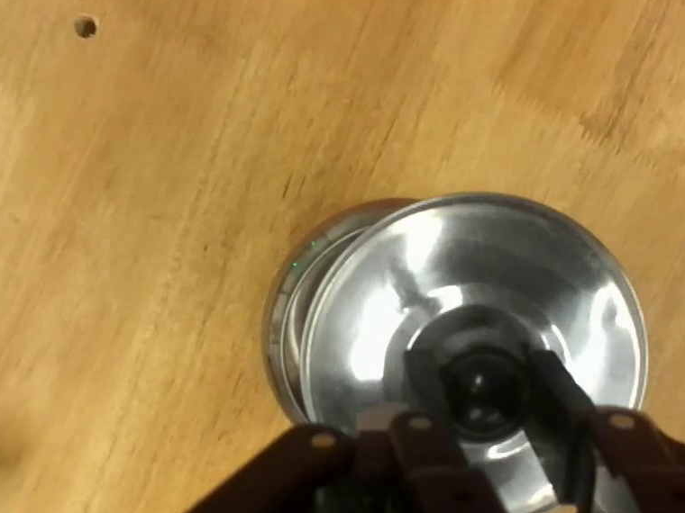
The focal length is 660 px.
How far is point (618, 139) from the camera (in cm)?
31.7
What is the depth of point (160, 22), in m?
0.294
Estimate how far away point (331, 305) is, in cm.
18.2
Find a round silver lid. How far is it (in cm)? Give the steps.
Pixel: (483, 251)
Edge pixels: (306, 319), (633, 294)
Apparent size = √((633 − 306)² + (319 − 294)²) = 328 px
Actual size ≈ 8.9 cm
Depth = focal length × actual size / apparent size = 660 × 8.9 / 328 = 17.9 cm
